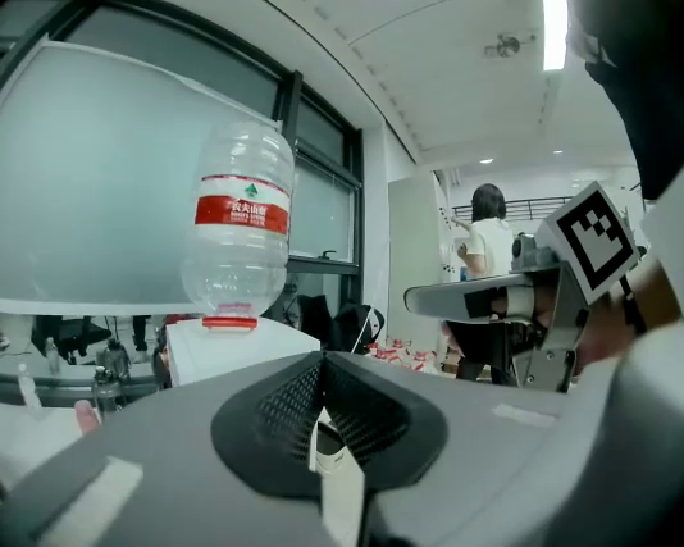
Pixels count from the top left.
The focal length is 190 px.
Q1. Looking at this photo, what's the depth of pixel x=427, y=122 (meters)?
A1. 1.891 m

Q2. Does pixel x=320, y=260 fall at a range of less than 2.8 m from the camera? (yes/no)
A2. yes

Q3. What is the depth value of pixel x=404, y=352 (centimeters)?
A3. 118.1 cm

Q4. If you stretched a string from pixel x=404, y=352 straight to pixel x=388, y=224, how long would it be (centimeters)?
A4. 100.4 cm

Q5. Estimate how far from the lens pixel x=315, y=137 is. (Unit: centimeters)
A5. 144.4 cm

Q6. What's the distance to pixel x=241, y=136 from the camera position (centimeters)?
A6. 30.1 cm

